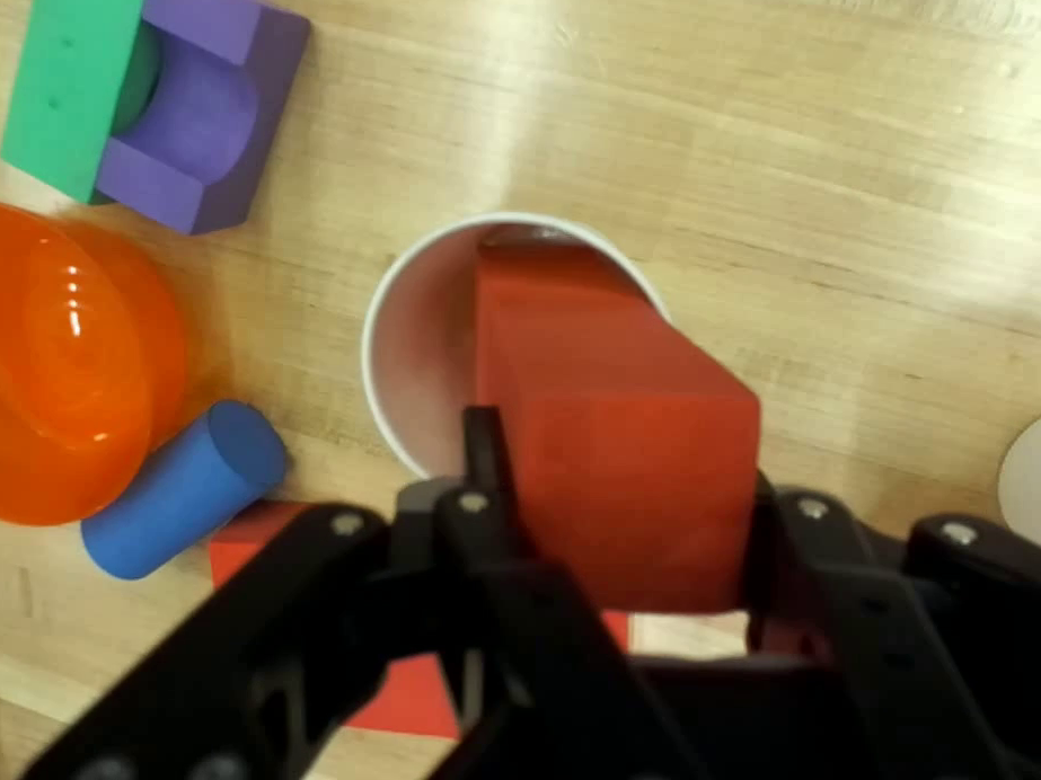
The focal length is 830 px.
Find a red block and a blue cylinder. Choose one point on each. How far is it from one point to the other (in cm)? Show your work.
Red block: at (628, 415), depth ≈ 13.0 cm
Blue cylinder: at (217, 468), depth ≈ 29.3 cm
Offset in the image plane ≈ 11.3 cm
Depth offset = 29.3 - 13.0 = 16.3 cm
Straight-line distance = √(offset in the image plane² + depth offset²) = √(11.3² + 16.3²) = 19.8 cm
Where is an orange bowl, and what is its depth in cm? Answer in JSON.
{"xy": [21, 327], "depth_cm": 33.6}
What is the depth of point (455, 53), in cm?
27.3
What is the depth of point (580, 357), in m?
0.149
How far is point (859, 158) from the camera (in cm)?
25.4
